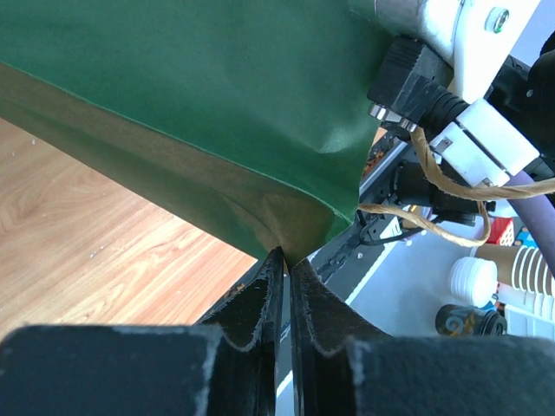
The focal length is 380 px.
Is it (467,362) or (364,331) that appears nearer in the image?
(467,362)

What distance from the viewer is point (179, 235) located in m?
0.347

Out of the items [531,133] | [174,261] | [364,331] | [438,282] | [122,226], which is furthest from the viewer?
[438,282]

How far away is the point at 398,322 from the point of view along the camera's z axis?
0.628m

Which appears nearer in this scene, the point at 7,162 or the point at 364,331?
the point at 364,331

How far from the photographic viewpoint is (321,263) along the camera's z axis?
0.473 meters

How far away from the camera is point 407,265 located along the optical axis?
2.034 feet

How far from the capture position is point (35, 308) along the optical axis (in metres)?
0.279

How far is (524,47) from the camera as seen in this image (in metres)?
0.601

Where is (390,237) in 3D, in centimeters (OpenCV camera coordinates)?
(16.6, 4.4, 54.4)

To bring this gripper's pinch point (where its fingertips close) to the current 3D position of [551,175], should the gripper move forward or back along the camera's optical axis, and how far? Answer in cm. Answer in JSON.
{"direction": "forward", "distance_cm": 2.7}

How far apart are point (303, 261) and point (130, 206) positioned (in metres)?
0.229

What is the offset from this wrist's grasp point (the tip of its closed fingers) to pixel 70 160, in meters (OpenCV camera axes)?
(-0.157, -0.054, 0.132)

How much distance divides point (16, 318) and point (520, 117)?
0.338 m

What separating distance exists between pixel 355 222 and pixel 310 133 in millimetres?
372

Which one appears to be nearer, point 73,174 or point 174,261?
point 73,174

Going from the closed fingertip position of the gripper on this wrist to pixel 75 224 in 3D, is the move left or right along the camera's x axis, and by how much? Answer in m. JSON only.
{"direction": "left", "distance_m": 0.157}

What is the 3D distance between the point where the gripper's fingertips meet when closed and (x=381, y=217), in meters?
0.418

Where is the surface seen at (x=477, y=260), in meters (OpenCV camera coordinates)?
(0.392, 0.103, 0.716)

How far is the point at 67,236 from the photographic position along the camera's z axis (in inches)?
11.28

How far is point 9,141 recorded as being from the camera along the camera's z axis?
0.256 m

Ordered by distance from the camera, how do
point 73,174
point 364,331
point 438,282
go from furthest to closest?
point 438,282, point 73,174, point 364,331

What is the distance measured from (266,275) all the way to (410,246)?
1.833 feet

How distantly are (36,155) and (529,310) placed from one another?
0.863 meters

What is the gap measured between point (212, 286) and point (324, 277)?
0.164m

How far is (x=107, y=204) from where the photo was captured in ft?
0.993

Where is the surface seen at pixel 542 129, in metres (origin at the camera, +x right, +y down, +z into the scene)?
(0.112, -0.033, 0.153)
